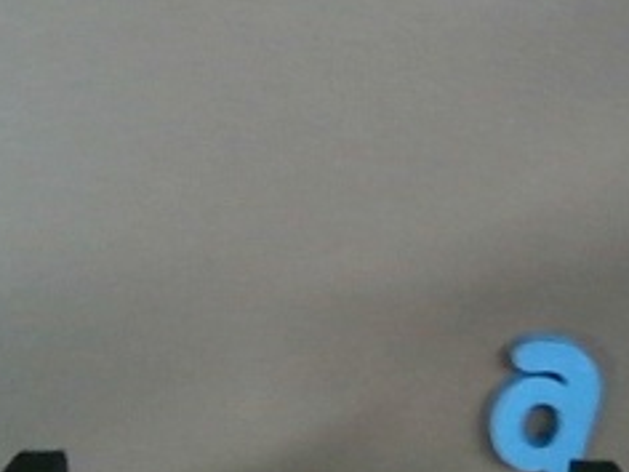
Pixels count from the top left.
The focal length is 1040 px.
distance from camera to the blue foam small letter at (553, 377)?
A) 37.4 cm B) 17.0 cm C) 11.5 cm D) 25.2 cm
D
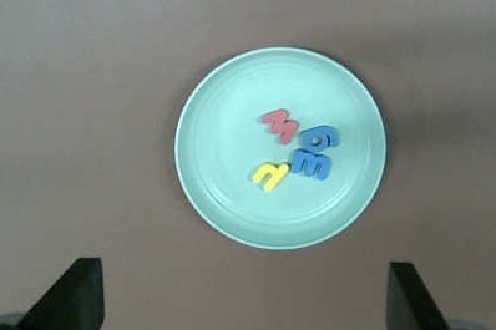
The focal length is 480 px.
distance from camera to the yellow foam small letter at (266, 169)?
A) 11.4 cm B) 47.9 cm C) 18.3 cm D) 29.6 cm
B
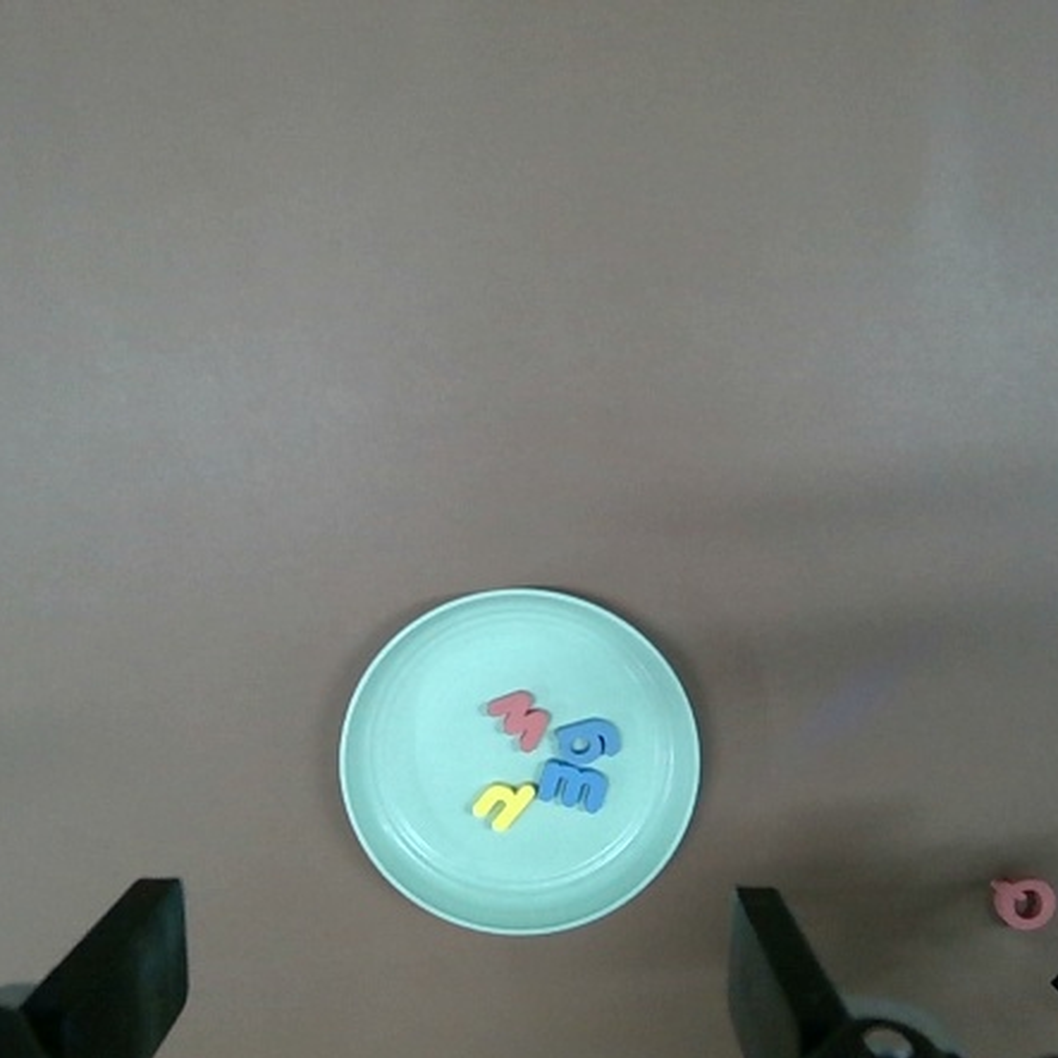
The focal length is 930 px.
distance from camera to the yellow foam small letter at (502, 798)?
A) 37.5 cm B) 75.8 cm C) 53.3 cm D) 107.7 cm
C
